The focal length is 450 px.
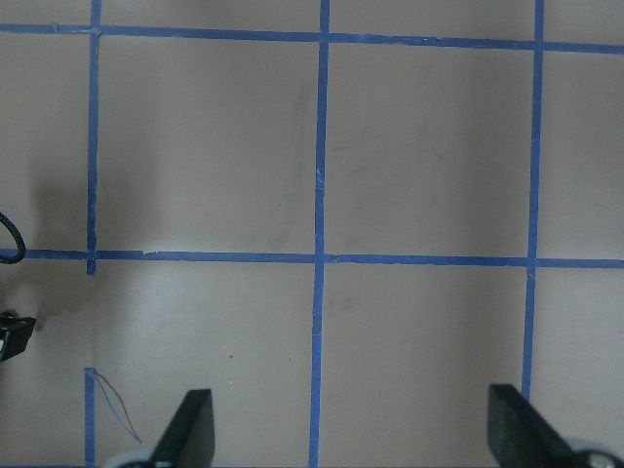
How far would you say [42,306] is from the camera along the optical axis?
0.49 meters

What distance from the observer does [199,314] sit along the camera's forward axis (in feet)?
1.63

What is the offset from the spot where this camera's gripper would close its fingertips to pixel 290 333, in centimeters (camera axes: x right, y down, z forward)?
(-3.8, 5.1, 34.0)

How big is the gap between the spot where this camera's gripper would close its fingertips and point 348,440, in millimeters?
389

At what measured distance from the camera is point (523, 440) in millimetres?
121

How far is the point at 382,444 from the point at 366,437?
0.067ft

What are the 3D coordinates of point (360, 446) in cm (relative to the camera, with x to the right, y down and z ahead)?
(5.3, 23.7, 50.9)

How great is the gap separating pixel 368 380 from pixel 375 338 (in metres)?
0.05

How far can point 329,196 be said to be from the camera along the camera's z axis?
1.625ft

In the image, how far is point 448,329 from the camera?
0.51 m

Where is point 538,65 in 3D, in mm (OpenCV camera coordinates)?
(248, -187, 496)

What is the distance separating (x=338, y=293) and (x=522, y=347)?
0.22m

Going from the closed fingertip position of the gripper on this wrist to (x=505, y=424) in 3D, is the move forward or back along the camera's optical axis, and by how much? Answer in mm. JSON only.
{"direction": "back", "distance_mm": 28}

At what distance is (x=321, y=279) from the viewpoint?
0.50 m

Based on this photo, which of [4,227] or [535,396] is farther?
[535,396]

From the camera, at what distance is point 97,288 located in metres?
0.49

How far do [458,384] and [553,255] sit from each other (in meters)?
0.18

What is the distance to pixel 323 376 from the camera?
1.653 ft

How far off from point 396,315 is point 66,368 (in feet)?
1.20

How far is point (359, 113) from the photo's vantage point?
0.49 meters

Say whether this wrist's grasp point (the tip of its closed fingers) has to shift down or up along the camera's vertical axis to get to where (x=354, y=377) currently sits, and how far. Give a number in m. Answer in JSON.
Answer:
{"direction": "down", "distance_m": 0.101}

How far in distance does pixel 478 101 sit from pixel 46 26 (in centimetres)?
46.9

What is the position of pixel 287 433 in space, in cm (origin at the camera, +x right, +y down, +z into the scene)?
(-2.9, 22.1, 50.5)
